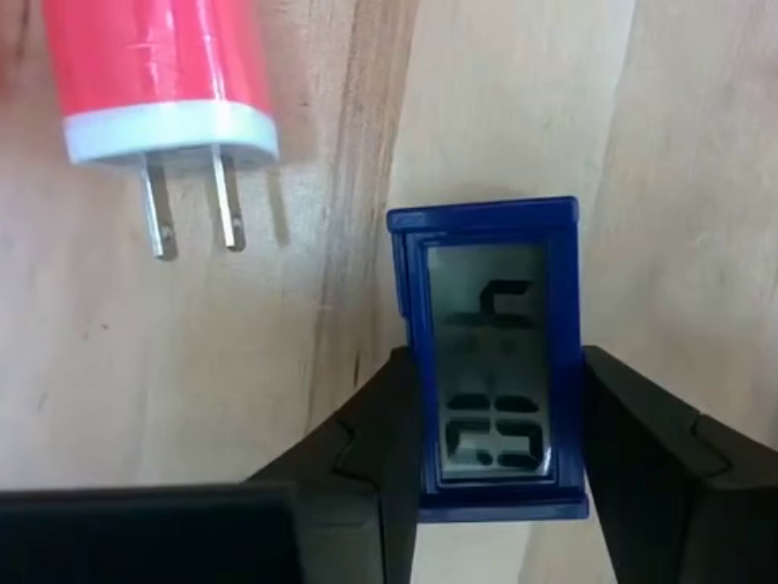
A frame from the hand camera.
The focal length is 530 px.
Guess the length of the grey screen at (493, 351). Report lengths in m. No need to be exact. 0.05 meters
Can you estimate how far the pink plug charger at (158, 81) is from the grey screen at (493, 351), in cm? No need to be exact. 7 centimeters
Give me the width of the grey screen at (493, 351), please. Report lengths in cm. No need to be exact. 2 centimeters
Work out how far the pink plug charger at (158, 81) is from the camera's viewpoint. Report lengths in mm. 85 millimeters
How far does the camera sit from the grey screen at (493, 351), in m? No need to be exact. 0.10 meters
